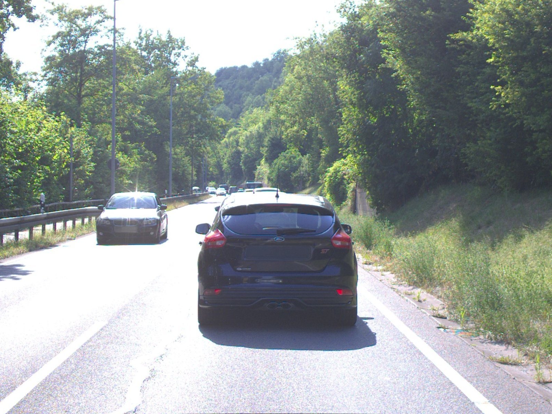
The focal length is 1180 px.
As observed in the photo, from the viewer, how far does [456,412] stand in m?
8.19

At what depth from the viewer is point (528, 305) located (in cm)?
1333

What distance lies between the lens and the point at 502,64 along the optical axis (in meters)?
24.4

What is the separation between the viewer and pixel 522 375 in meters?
9.75

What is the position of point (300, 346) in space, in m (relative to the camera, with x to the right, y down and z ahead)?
(0.24, 1.34, 11.41)

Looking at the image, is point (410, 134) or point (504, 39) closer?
point (504, 39)

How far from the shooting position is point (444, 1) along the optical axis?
29209 millimetres

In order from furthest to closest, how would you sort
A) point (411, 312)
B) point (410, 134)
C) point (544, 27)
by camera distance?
point (410, 134) → point (544, 27) → point (411, 312)

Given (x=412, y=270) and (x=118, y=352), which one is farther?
(x=412, y=270)

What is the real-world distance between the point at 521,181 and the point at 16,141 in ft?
68.2

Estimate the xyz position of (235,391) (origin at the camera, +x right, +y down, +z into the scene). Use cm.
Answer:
(-30, 136, 877)

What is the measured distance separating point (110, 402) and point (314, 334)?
4.21 metres

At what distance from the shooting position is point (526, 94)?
2325 cm

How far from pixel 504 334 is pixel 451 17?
17643 mm

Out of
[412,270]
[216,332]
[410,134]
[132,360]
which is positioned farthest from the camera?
[410,134]

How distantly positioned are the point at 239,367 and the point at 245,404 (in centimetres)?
176

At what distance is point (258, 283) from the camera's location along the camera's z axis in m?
12.4

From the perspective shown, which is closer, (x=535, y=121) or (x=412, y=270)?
(x=412, y=270)

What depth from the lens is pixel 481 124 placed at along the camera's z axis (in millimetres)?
31664

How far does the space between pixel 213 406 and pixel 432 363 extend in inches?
107

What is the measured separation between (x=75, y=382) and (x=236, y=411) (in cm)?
186

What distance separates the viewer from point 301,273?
1240 centimetres

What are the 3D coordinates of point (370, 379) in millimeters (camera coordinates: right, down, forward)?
(761, 1375, 9493)
